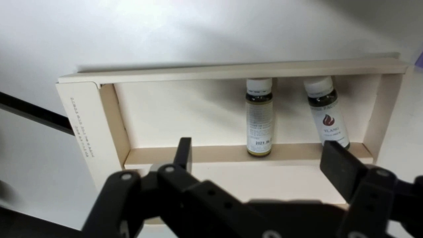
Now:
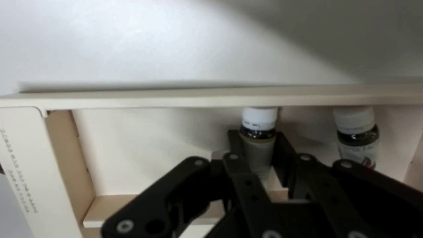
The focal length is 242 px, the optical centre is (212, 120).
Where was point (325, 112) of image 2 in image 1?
[299, 82]
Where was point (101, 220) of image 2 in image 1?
[137, 164]
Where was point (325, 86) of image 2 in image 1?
[298, 62]
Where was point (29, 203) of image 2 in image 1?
[88, 150]
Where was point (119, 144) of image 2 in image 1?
[147, 109]
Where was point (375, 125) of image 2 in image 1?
[334, 90]
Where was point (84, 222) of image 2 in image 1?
[125, 165]
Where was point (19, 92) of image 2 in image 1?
[78, 72]
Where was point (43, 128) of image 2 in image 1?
[98, 96]
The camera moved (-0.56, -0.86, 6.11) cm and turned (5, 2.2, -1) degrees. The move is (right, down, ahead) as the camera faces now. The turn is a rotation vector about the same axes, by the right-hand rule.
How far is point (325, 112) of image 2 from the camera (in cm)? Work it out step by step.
Match in image 1: (299, 82)
Lens distortion: small
Corrected for the turn = (299, 82) rotated by (-5, -2.2, 1) degrees = (288, 105)
Shift in x = 288 - 325 = -37 px
Pixels from centre = 288 - 212 = 76 px
Depth = (focal length * move right - pixels from centre * move ahead) / shift = (242 * (-0.56) - 76 * 6.11) / (-37) = (-135.52 - 464.36) / (-37) = -599.88 / (-37) = 16.2 cm
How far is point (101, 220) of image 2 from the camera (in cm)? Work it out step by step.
Match in image 1: (137, 164)
Lens distortion: small
Corrected for the turn = (137, 164) rotated by (-5, -2.2, 1) degrees = (124, 185)
Shift in y = 185 - 220 = -35 px
Pixels from centre = 185 - 120 = 65 px
Depth = (focal length * move down - pixels from centre * move ahead) / shift = (242 * (-0.86) - 65 * 6.11) / (-35) = (-208.12 - 397.15) / (-35) = -605.27 / (-35) = 17.3 cm
